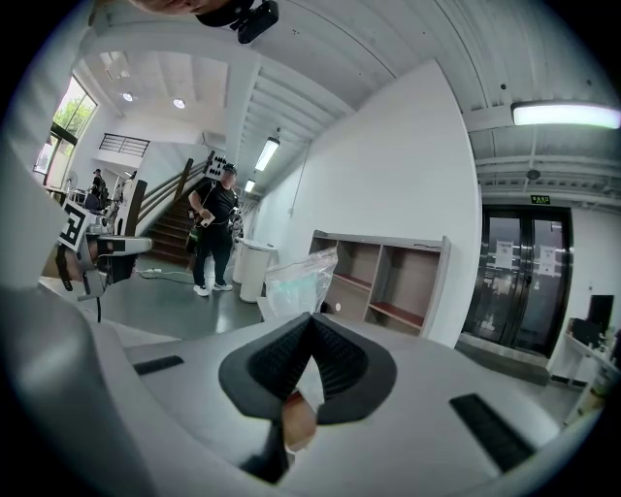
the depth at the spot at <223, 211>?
160 cm
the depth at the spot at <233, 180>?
164 cm
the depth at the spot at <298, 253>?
164 cm
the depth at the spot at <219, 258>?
176 cm
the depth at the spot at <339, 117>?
159 cm
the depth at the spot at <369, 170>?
98 cm
